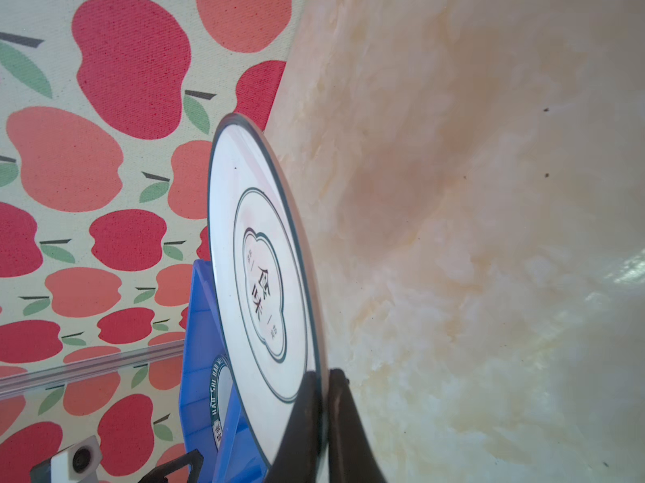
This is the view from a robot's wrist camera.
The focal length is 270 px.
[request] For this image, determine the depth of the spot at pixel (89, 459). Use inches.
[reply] 11.7 in.
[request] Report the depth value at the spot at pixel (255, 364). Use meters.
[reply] 0.182 m.
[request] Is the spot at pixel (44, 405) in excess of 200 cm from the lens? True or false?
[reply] False.
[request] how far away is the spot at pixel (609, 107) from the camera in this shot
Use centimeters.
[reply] 13.5 cm.
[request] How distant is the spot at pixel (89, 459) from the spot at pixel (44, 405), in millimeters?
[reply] 700 mm.
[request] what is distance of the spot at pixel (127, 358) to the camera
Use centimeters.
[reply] 87.6 cm.
